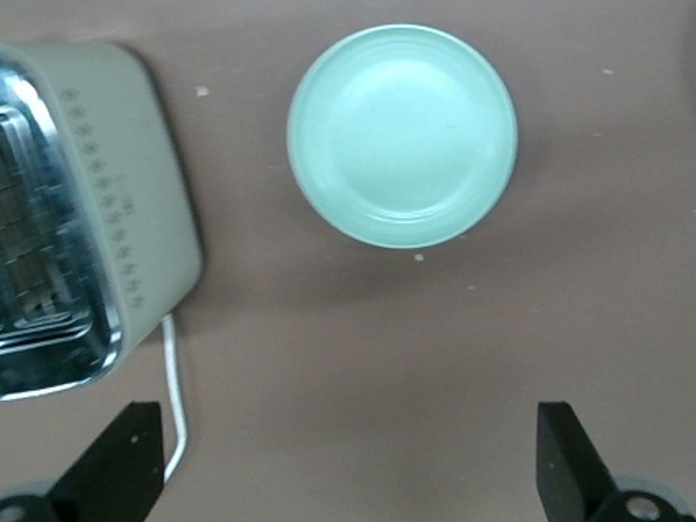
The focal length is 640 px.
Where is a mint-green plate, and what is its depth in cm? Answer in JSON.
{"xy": [404, 130], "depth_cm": 57.7}
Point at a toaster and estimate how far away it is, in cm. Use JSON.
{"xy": [46, 133], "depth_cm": 41.8}
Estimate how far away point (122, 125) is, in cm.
50.3
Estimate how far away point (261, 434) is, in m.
0.661
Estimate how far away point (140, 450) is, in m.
0.136
